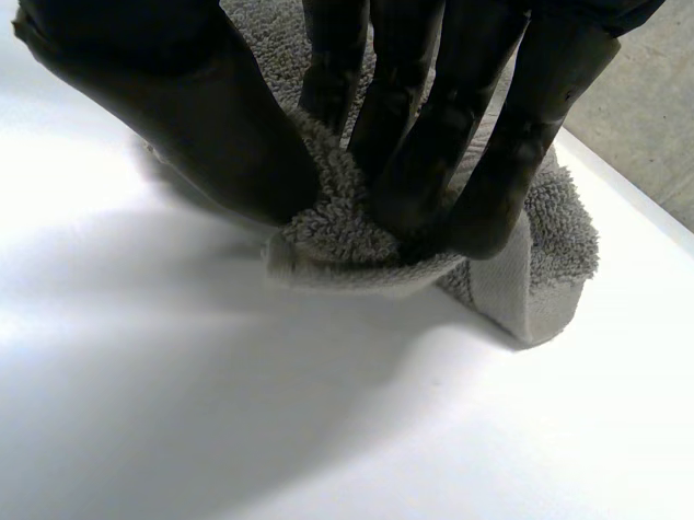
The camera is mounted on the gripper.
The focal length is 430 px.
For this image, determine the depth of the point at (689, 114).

It's roughly 565 mm from the lens.

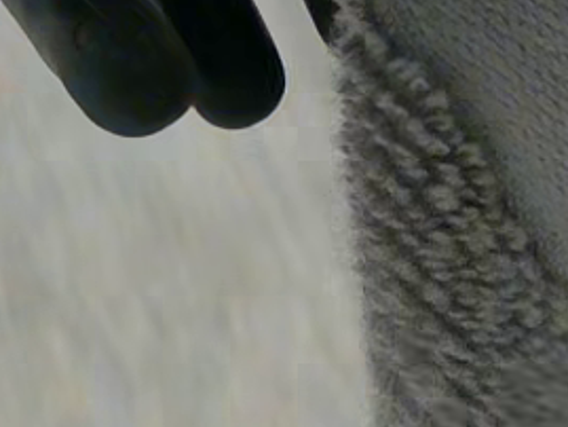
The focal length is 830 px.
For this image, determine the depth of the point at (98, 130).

It's roughly 551 mm from the lens.

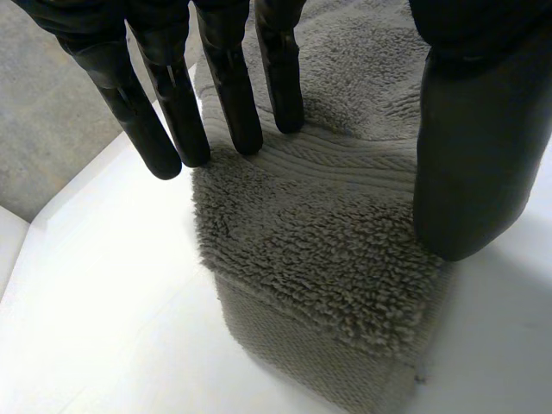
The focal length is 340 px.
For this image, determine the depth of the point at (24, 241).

It's roughly 526 mm from the lens.

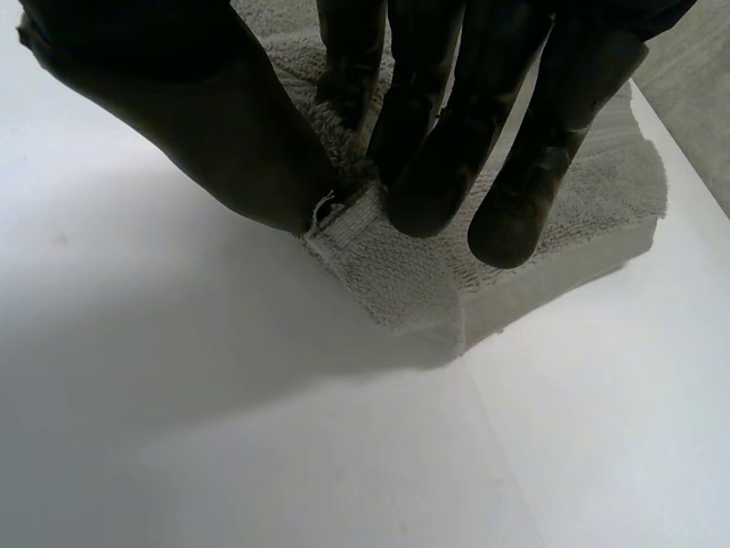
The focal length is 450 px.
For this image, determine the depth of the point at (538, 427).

It's roughly 182 mm from the lens.

